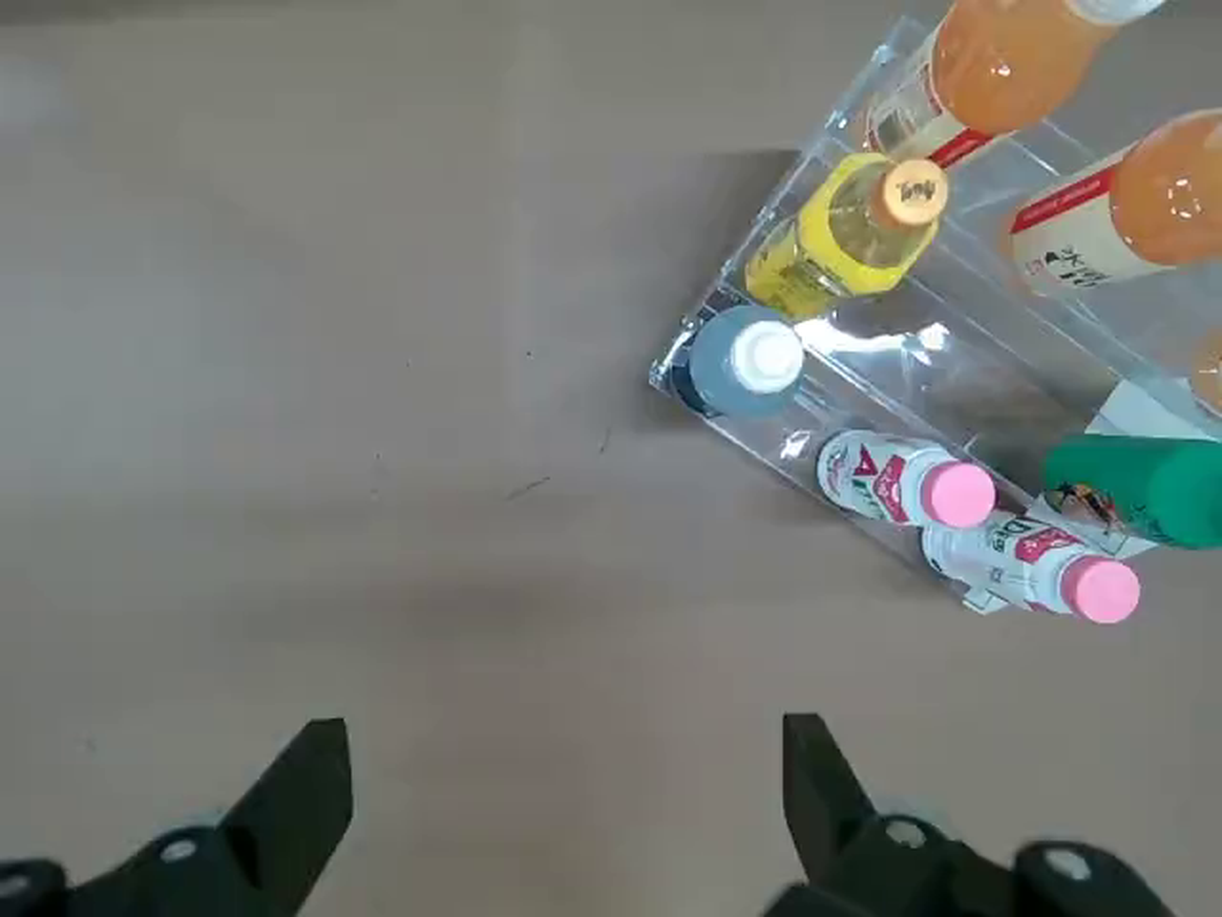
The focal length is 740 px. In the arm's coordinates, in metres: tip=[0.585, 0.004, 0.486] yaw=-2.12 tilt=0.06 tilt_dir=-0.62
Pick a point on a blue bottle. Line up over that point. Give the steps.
Blue bottle: at (739, 367)
Where the gripper would land: (603, 493)
Error right in the image ≈ 0.079 m
Error up in the image ≈ 0.091 m
Image right, in the arm's axes = (cos(yaw), sin(yaw)) = (cos(-2.12), sin(-2.12)) = (-0.522, -0.853)
Image up, in the arm's axes = (-sin(yaw), cos(yaw)) = (0.853, -0.522)
Move = error right × image right + error up × image up = 0.079 × (-0.522, -0.853) + 0.091 × (0.853, -0.522) = (0.036, -0.115) m
Goal = tip + move = (0.585, 0.004) + (0.036, -0.115) = (0.621, -0.111) m
Length of the move = √(0.036² + (-0.115)²) = 0.121 m
Already lined up (within 0.02 m)? 0.121 ≥ 0.02, so no
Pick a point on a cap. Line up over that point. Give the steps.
Cap: at (957, 491)
Where the gripper would land: (603, 493)
Error right in the image ≈ 0.212 m
Error up in the image ≈ 0.018 m
Image right, in the arm's axes = (cos(yaw), sin(yaw)) = (cos(-2.12), sin(-2.12)) = (-0.522, -0.853)
Image up, in the arm's axes = (-sin(yaw), cos(yaw)) = (0.853, -0.522)
Move = error right × image right + error up × image up = 0.212 × (-0.522, -0.853) + 0.018 × (0.853, -0.522) = (-0.095, -0.190) m
Goal = tip + move = (0.585, 0.004) + (-0.095, -0.190) = (0.490, -0.186) m
Length of the move = √((-0.095)² + (-0.190)²) = 0.212 m
Already lined up (within 0.02 m)? 0.212 ≥ 0.02, so no
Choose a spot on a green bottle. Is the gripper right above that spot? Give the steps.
Green bottle: at (1152, 488)
Where the gripper would land: (603, 493)
Error right in the image ≈ 0.326 m
Error up in the image ≈ 0.019 m
Image right, in the arm's axes = (cos(yaw), sin(yaw)) = (cos(-2.12), sin(-2.12)) = (-0.522, -0.853)
Image up, in the arm's axes = (-sin(yaw), cos(yaw)) = (0.853, -0.522)
Move = error right × image right + error up × image up = 0.326 × (-0.522, -0.853) + 0.019 × (0.853, -0.522) = (-0.154, -0.288) m
Goal = tip + move = (0.585, 0.004) + (-0.154, -0.288) = (0.431, -0.284) m
Length of the move = √((-0.154)² + (-0.288)²) = 0.327 m
Lined up (within 0.02 m)? 0.327 ≥ 0.02, so no
